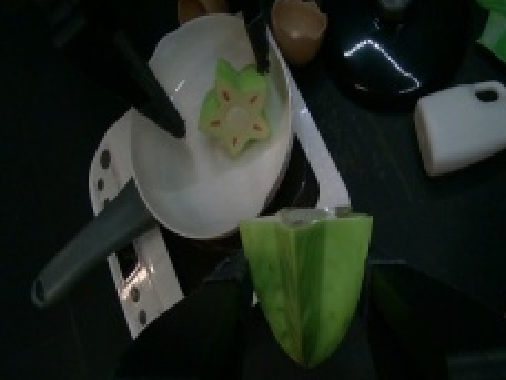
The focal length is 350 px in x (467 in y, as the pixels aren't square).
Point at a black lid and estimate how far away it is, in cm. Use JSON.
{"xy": [389, 47], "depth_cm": 25.2}
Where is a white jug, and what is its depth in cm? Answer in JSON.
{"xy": [469, 125], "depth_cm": 22.4}
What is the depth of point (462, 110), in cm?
22.6
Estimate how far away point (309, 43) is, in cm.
25.1
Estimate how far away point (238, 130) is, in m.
0.233
